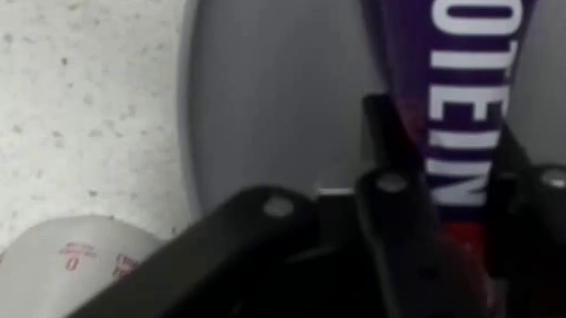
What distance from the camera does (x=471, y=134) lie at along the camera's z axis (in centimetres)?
13.5

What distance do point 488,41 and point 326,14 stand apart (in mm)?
52

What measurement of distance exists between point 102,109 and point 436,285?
119 mm

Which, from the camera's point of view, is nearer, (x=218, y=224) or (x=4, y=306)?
(x=218, y=224)

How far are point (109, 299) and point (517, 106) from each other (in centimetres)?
11.6

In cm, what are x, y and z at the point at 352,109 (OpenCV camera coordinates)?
(1.6, -1.2, 18.6)

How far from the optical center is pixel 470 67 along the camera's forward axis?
130 millimetres

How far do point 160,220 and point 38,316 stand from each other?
4.5 cm

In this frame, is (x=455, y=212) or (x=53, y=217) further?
(x=53, y=217)

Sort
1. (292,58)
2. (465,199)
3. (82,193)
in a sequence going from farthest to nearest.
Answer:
(82,193)
(292,58)
(465,199)

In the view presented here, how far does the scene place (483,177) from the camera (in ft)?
0.455

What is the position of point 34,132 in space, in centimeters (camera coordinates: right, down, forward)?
(-6.2, -0.7, 19.9)

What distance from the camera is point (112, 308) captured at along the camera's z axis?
3.93 inches

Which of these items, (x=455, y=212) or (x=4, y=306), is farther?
(x=4, y=306)

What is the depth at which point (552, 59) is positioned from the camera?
178mm

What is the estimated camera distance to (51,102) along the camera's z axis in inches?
7.65

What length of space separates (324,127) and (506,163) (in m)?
0.056

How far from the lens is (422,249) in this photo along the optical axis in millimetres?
104

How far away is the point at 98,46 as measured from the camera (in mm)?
186

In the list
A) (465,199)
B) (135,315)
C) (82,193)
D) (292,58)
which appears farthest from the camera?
(82,193)

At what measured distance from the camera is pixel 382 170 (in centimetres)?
12.9

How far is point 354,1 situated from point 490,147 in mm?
52

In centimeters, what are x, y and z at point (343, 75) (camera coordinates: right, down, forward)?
(1.4, -1.9, 18.1)
